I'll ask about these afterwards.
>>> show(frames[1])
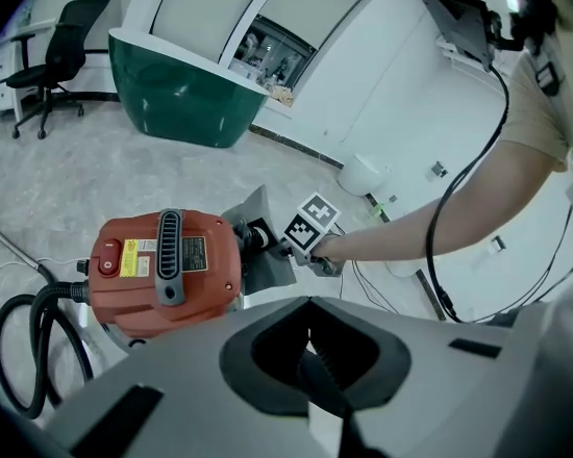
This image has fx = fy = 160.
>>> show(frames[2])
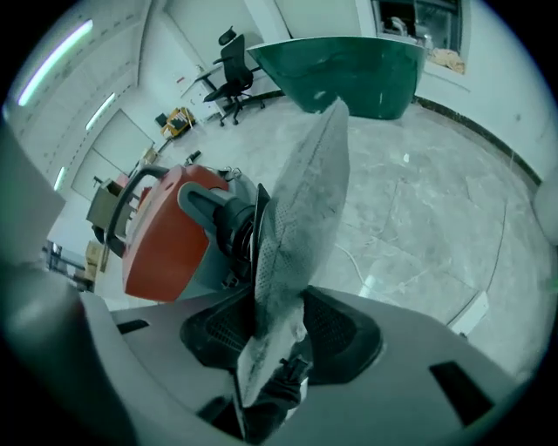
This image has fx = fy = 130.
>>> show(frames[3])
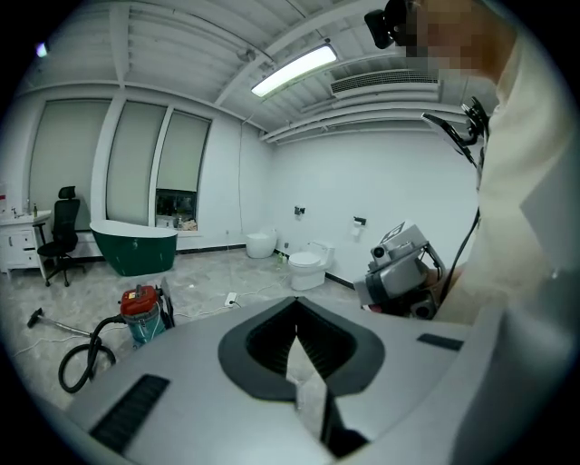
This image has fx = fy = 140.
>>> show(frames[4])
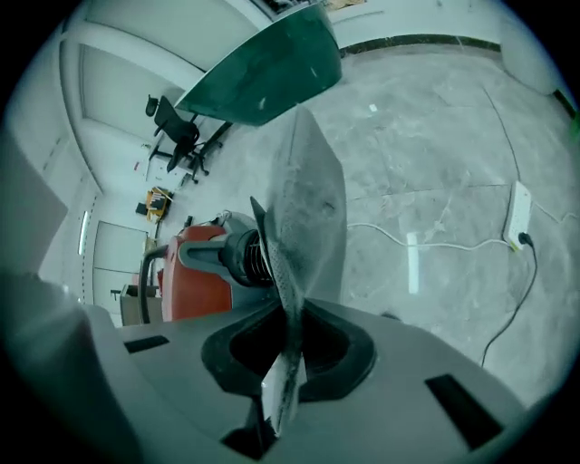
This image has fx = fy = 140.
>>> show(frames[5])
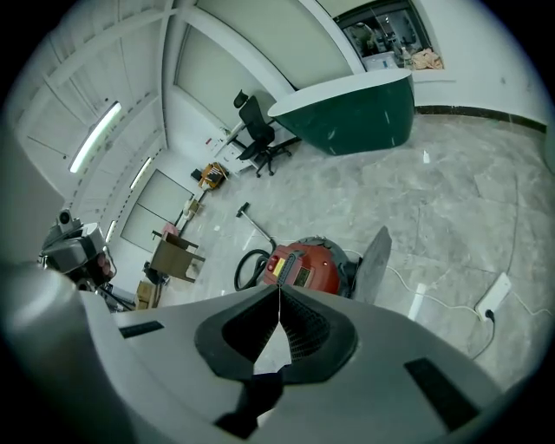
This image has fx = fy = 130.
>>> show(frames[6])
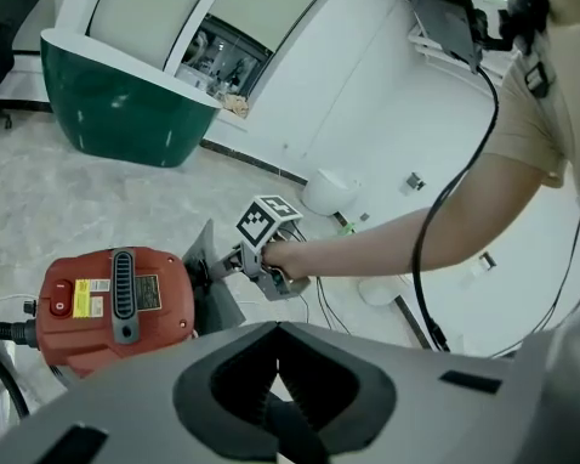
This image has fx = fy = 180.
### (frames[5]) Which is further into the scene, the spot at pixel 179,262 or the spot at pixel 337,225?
the spot at pixel 179,262

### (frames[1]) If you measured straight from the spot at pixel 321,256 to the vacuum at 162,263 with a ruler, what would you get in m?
0.26 meters

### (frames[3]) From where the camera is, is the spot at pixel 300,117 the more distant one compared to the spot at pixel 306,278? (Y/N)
Y

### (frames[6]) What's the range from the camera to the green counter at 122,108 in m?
0.63 meters

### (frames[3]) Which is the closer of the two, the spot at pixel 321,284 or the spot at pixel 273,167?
the spot at pixel 321,284

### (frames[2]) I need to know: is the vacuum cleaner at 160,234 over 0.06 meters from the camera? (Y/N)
Y

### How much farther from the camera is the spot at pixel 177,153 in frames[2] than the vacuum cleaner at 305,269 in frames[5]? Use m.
1.63 meters

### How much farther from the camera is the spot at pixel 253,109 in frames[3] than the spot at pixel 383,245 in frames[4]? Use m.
1.69 meters

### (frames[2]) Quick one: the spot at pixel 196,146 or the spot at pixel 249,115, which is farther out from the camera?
the spot at pixel 196,146

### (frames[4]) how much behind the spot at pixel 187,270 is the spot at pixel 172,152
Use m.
1.30 meters

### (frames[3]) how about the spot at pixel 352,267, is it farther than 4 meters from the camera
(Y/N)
N

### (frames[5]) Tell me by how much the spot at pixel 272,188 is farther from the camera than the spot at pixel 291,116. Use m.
0.73 meters

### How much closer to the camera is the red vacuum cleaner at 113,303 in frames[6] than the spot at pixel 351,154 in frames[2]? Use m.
0.42 meters

